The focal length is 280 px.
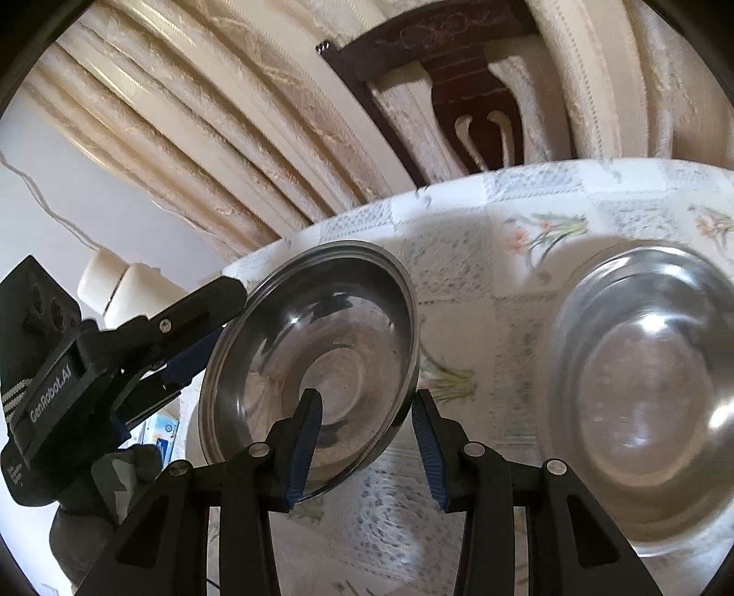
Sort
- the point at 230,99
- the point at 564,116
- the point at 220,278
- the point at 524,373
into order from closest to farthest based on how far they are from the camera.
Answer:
1. the point at 220,278
2. the point at 524,373
3. the point at 564,116
4. the point at 230,99

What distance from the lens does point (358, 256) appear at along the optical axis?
15.9cm

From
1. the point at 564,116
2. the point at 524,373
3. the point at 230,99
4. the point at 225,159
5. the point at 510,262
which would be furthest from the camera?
the point at 225,159

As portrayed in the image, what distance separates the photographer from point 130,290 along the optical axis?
0.291 metres

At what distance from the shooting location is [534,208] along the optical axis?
0.206m

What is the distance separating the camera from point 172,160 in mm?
509

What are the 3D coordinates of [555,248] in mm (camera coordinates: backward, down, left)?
(-183, -59, -147)

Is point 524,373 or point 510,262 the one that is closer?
point 524,373

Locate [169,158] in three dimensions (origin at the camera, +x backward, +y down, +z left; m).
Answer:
(-0.502, -0.426, 0.520)

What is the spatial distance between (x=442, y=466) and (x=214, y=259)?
1.114 m

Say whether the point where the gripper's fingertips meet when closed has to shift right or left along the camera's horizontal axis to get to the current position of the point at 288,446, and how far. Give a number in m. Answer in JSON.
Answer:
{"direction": "left", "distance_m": 0.027}

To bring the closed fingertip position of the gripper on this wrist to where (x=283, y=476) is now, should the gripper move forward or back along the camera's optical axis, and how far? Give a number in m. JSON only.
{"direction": "back", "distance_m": 0.060}

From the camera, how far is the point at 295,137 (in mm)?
454

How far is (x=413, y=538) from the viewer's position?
145mm

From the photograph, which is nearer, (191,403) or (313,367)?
(313,367)

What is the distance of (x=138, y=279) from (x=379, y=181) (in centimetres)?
54.6

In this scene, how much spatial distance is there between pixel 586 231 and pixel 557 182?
0.203 ft

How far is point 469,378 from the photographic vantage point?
180mm

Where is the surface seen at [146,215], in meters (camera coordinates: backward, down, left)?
(-0.711, -0.380, 0.787)

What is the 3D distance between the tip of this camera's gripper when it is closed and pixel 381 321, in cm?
4.9

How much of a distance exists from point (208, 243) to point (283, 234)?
39.4 centimetres

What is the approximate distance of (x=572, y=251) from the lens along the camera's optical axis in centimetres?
17.4

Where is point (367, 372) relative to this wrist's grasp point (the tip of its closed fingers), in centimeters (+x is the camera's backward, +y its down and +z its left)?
(-2.7, -0.9, 0.2)

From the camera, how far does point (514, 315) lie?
0.181 m

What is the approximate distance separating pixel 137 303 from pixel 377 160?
54.1cm

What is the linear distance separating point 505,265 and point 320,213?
577 millimetres

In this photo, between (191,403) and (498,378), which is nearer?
(498,378)
